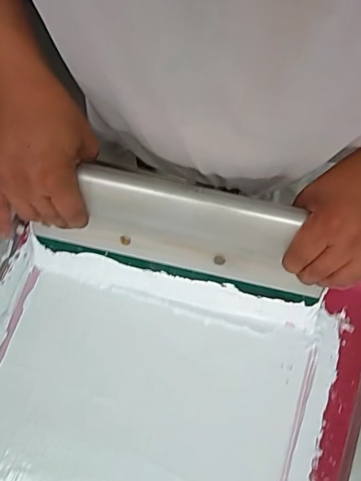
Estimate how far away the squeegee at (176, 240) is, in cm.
41.7
